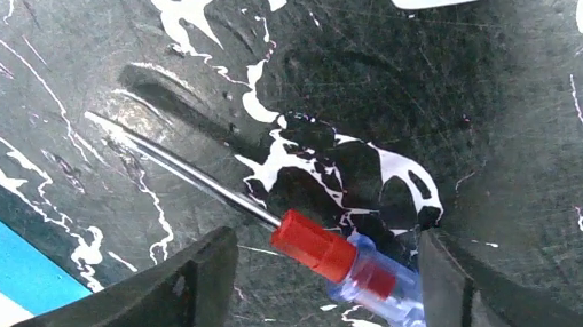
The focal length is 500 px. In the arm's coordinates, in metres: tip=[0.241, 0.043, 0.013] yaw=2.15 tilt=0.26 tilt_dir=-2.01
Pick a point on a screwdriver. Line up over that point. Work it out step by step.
Screwdriver: pixel (349, 260)
Going straight down, the gripper lands at: (324, 237)
Gap right in the picture: about 0.009 m
Gap up in the picture: about 0.001 m
Picture right, in the arm's axes = (cos(yaw), sin(yaw)) = (cos(2.15), sin(2.15)) = (-0.547, 0.837)
Picture up, in the arm's axes = (-sin(yaw), cos(yaw)) = (-0.837, -0.547)
Move = gap right * picture right + gap up * picture up = 0.009 * (-0.547, 0.837) + 0.001 * (-0.837, -0.547) = (-0.006, 0.007) m
Goal = tip + move = (0.241, 0.043) + (-0.006, 0.007) = (0.235, 0.050) m
Distance to move = sqrt((-0.006)^2 + 0.007^2) = 0.009 m
Lined up to begin with (within 0.02 m)? 0.009 < 0.02, so yes
